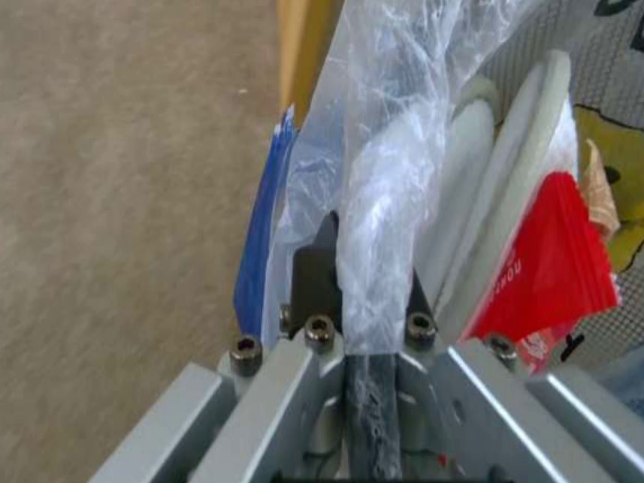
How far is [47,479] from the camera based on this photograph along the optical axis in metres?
0.330

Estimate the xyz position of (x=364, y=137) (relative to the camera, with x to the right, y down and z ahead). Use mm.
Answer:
(13, -25, 117)

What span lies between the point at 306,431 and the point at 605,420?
6.2cm

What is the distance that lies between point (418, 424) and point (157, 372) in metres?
0.355

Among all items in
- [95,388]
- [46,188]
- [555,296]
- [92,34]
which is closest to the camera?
[555,296]

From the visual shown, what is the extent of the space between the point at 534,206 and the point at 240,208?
379 mm

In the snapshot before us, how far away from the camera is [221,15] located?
0.580m

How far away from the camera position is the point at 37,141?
439mm

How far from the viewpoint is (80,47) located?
0.499m

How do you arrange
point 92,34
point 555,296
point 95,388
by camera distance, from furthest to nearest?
1. point 92,34
2. point 95,388
3. point 555,296

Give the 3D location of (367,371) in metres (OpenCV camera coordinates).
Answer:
(0.012, 0.027, 0.102)

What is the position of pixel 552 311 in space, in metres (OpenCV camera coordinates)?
(0.087, 0.020, 0.140)

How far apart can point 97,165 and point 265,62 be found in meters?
0.267

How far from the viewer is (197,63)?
0.535m

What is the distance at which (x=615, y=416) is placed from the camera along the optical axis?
0.236 feet

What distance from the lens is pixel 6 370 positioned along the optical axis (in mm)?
349

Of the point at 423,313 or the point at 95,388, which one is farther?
the point at 95,388

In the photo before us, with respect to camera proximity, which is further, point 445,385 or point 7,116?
point 7,116

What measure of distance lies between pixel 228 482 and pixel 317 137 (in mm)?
119

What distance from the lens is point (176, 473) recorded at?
0.069m

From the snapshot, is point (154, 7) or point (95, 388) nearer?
point (95, 388)

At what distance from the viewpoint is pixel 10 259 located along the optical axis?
1.269 ft
